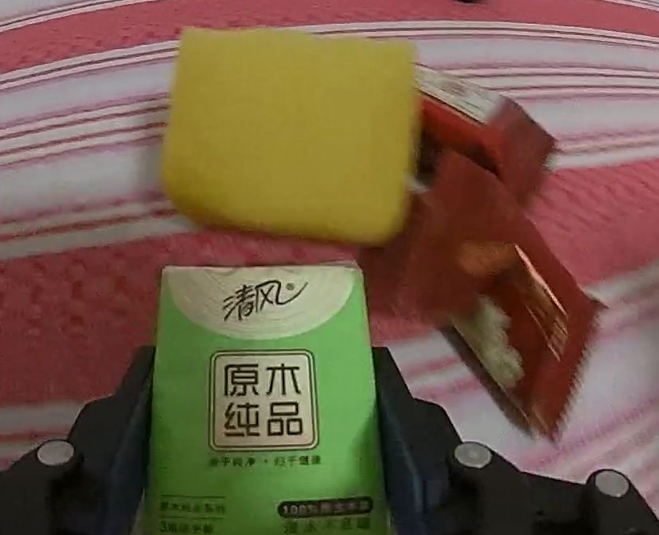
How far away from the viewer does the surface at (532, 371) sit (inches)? roughly 4.5in
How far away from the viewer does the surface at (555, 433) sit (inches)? roughly 4.6in
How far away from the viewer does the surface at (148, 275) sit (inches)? roughly 5.1in
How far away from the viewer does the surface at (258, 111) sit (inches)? roughly 4.5in
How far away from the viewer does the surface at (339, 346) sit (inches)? roughly 4.0in
